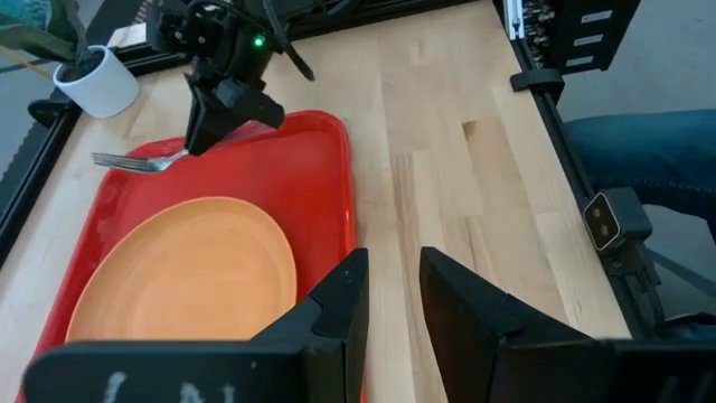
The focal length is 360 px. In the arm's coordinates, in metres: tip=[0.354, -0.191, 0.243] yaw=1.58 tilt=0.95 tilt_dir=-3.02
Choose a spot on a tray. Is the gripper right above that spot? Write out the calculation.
Tray: at (280, 168)
Going straight down, the gripper lands at: (421, 385)
Gap right in the image: about -0.157 m
Gap up in the image: about 0.259 m
Image right, in the arm's axes = (cos(yaw), sin(yaw)) = (cos(1.58), sin(1.58)) = (-0.009, 1.000)
Image up, in the arm's axes = (-sin(yaw), cos(yaw)) = (-1.000, -0.009)
Move = gap right * image right + gap up * image up = -0.157 * (-0.009, 1.000) + 0.259 * (-1.000, -0.009) = (-0.258, -0.159) m
New position = tip + move = (0.354, -0.191) + (-0.258, -0.159) = (0.096, -0.350) m
Distance to move = sqrt((-0.258)^2 + (-0.159)^2) = 0.303 m
Lined up (within 0.02 m)? 0.303 >= 0.02, so no
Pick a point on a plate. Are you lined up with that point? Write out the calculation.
Plate: at (192, 281)
Going straight down, the gripper lands at: (421, 385)
Gap right in the image: about -0.245 m
Gap up in the image: about 0.112 m
Image right, in the arm's axes = (cos(yaw), sin(yaw)) = (cos(1.58), sin(1.58)) = (-0.009, 1.000)
Image up, in the arm's axes = (-sin(yaw), cos(yaw)) = (-1.000, -0.009)
Move = gap right * image right + gap up * image up = -0.245 * (-0.009, 1.000) + 0.112 * (-1.000, -0.009) = (-0.110, -0.246) m
New position = tip + move = (0.354, -0.191) + (-0.110, -0.246) = (0.244, -0.437) m
Distance to move = sqrt((-0.110)^2 + (-0.246)^2) = 0.269 m
Lined up (within 0.02 m)? 0.269 >= 0.02, so no
